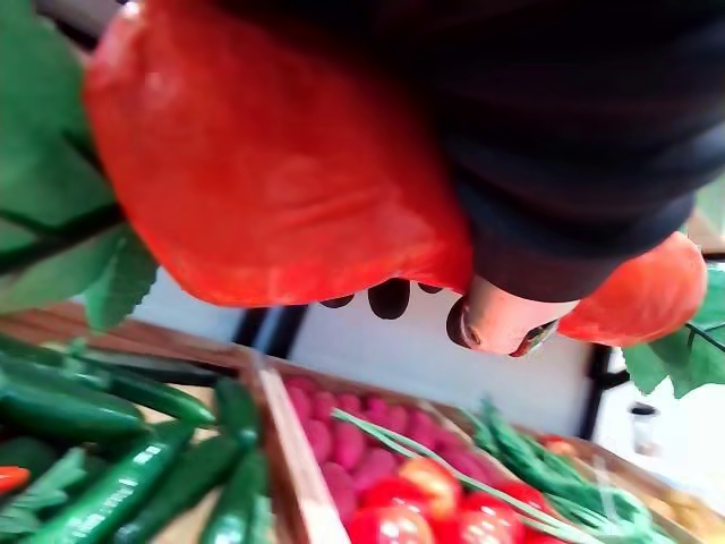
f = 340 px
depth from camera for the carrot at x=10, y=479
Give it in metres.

About 0.170 m.

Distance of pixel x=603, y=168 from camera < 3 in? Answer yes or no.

Yes

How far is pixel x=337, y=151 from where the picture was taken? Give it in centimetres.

Looks like 7.1 cm.

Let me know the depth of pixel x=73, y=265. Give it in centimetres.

Estimated at 8.4 cm.

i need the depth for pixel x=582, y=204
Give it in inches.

Maybe 2.4 in.

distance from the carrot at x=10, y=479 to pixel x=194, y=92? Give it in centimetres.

Roughly 23.0 cm.

